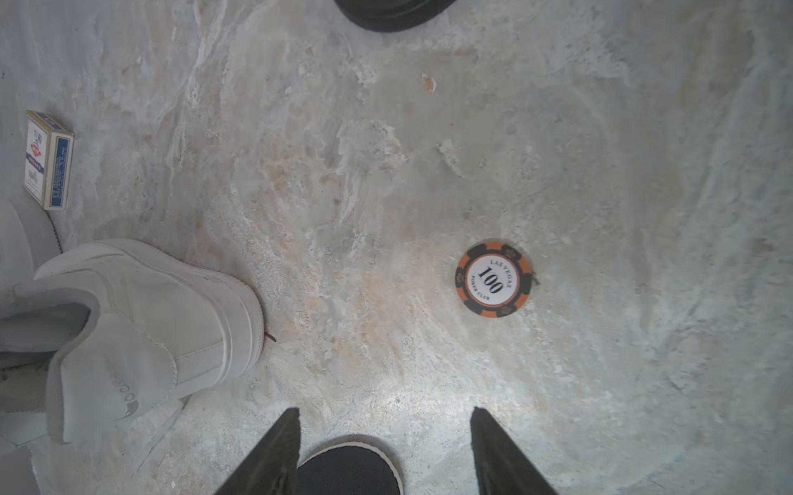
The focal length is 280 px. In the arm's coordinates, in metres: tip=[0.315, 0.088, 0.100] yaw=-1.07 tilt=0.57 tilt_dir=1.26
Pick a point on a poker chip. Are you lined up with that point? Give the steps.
Poker chip: at (494, 279)
Spot straight below the gripper: (441, 341)
Offset right in the picture ≈ 0.030 m
Offset up in the picture ≈ 0.037 m
Picture right, in the arm's axes = (cos(yaw), sin(yaw)) = (cos(-1.07), sin(-1.07)) = (0.480, -0.877)
Picture up, in the arm's axes = (-sin(yaw), cos(yaw)) = (0.877, 0.480)
Move = offset right · picture right + offset up · picture up = 0.030 · (0.480, -0.877) + 0.037 · (0.877, 0.480) = (0.047, -0.009) m
New position = tip + move = (0.315, 0.088) + (0.047, -0.009) = (0.362, 0.079) m
Distance to move = √(0.047² + (-0.009)²) = 0.048 m
Lined up (within 0.02 m)? 0.048 ≥ 0.02, so no
